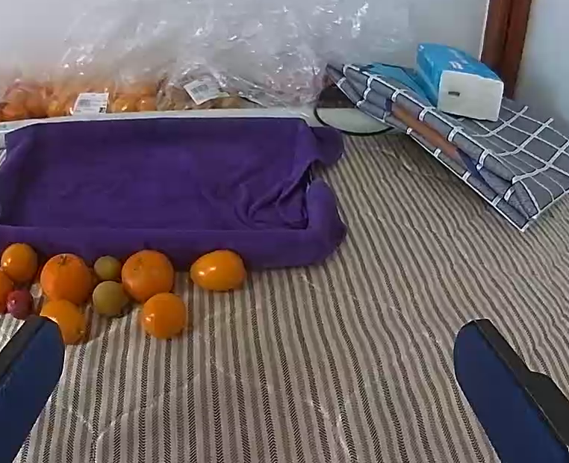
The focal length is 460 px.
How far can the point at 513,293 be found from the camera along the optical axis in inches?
14.06

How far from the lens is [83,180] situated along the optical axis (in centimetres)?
46.3

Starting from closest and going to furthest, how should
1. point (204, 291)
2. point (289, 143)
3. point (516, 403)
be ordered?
point (516, 403) → point (204, 291) → point (289, 143)

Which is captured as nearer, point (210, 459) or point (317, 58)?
point (210, 459)

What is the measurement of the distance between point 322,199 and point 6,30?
0.562 m

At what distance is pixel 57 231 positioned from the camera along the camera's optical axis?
0.353 metres

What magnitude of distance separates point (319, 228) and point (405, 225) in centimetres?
10.4

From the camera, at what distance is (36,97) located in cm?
58.5

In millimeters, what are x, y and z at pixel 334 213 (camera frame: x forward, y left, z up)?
(400, -44, 16)

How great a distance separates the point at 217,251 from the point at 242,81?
0.281 m

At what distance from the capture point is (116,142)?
0.507 metres

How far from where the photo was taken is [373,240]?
0.412 meters

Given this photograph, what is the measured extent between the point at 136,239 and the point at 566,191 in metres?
0.447

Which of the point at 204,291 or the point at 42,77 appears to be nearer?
the point at 204,291

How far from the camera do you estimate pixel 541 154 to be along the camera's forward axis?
19.45 inches

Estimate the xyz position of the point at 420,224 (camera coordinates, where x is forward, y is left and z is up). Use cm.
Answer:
(43.0, -13.1, 0.5)

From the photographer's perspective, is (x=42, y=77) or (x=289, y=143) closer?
(x=289, y=143)

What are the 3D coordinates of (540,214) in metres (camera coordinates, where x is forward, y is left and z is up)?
(0.443, -0.277, 0.013)

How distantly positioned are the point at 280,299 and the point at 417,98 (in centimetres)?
28.5

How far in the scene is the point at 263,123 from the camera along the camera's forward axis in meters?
0.512

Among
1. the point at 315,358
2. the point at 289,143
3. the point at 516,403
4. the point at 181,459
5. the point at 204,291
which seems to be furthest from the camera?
the point at 289,143

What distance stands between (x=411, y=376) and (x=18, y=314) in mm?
295

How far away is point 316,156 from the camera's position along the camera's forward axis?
452 millimetres
